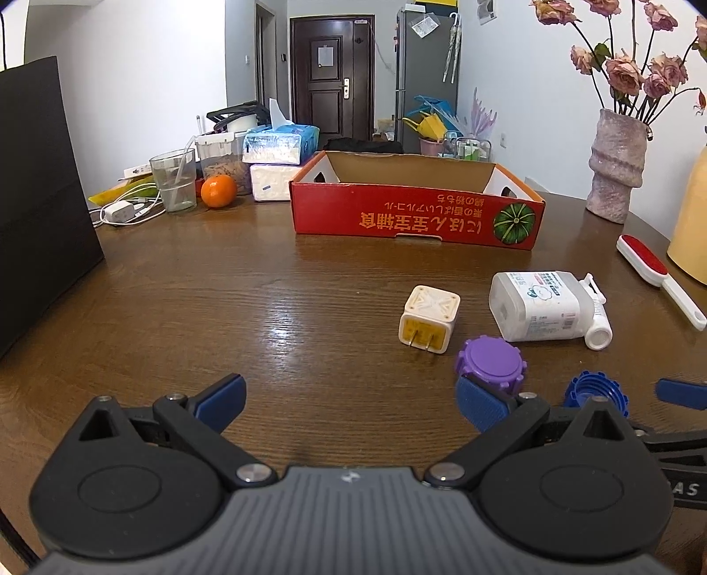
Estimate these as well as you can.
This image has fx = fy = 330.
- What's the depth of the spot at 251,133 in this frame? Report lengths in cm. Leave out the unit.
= 48.2
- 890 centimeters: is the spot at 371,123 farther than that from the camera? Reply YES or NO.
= NO
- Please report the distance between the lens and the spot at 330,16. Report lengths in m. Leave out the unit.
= 3.359
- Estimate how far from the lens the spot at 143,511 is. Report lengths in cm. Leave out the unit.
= 4.0
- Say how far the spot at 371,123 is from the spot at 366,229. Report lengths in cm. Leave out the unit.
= 455.5
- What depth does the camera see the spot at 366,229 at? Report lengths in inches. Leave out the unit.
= 16.3
